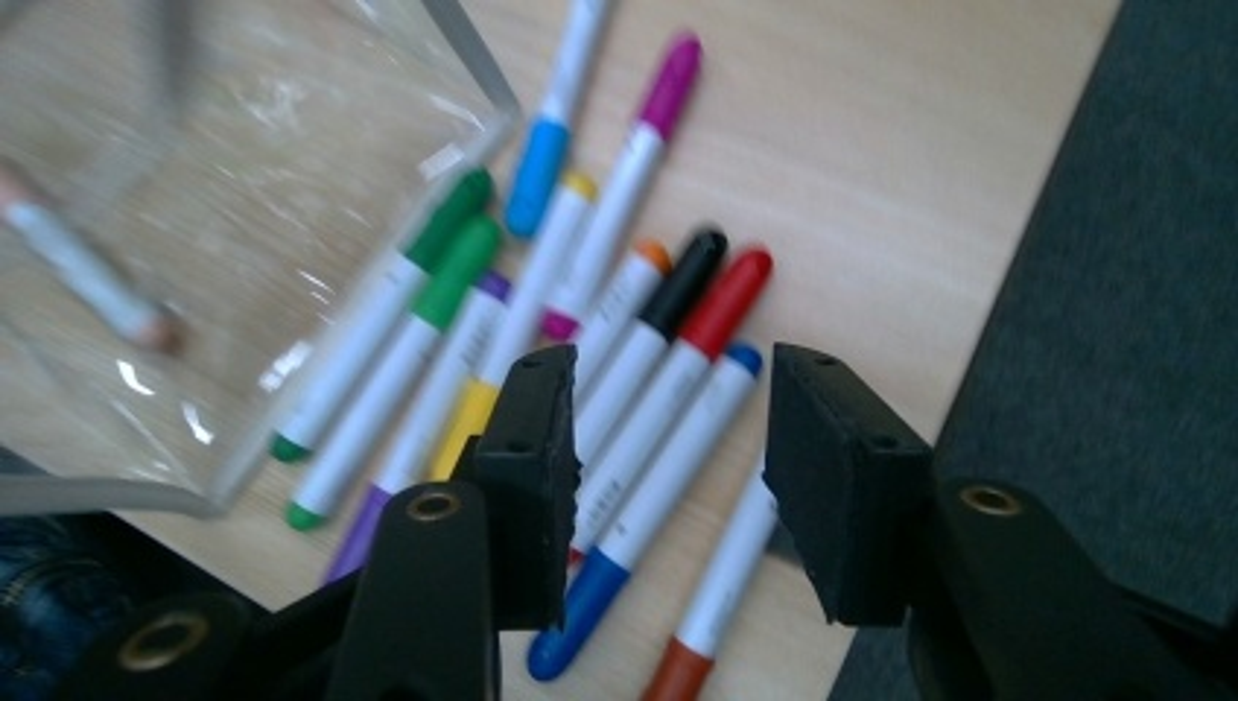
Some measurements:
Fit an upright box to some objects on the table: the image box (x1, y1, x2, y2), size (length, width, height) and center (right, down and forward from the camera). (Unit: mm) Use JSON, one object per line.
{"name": "green marker", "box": [286, 216, 502, 532], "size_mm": [131, 17, 15], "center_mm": [-82, 8, 240]}

